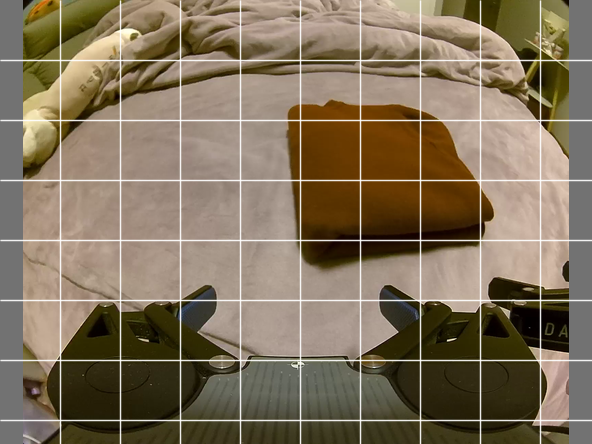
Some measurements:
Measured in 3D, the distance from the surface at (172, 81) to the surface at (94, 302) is 0.595 meters.
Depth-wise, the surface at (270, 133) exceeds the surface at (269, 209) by 0.094 meters.
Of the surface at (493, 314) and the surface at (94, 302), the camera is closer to the surface at (493, 314).
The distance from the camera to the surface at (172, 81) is 0.559 meters.
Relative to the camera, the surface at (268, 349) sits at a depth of 0.206 meters.
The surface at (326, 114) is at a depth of 0.354 meters.
